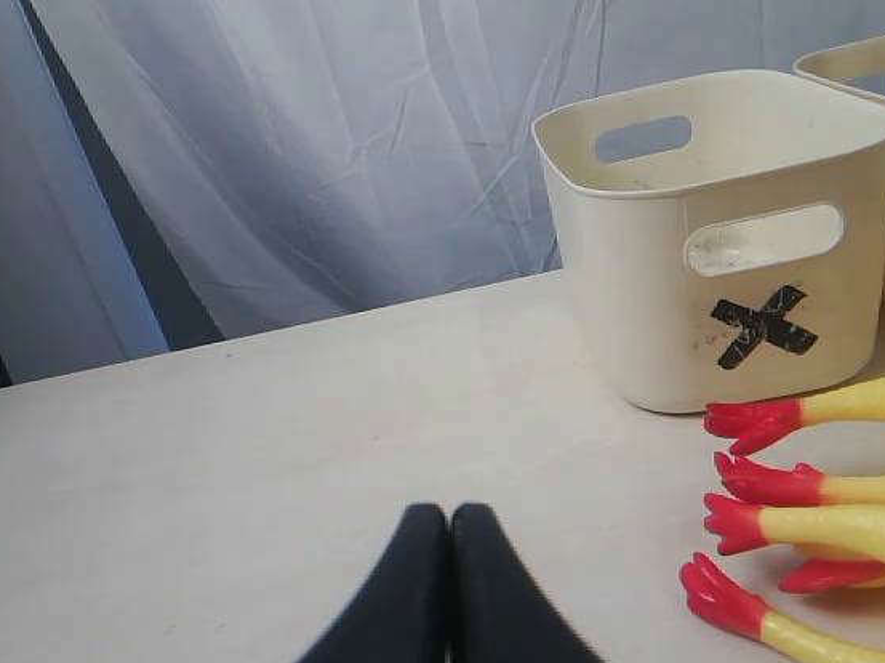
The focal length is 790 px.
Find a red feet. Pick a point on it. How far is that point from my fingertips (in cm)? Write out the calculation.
Where the fingertips would meet: at (454, 558), depth ≈ 12.0 cm
Red feet: at (756, 425), depth ≈ 33.0 cm
Ahead = object depth − fingertip depth = 33.0 − 12.0 = 21.0 cm
Right of the fingertips ≈ 12.9 cm
Down from the fingertips ≈ 0.0 cm
Total distance = √(ahead² + right² + down²) = √(21.0² + 12.9² + 0.0²) = 24.6 cm
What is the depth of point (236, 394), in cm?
61.1
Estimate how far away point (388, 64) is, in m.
0.758
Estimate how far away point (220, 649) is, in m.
0.383
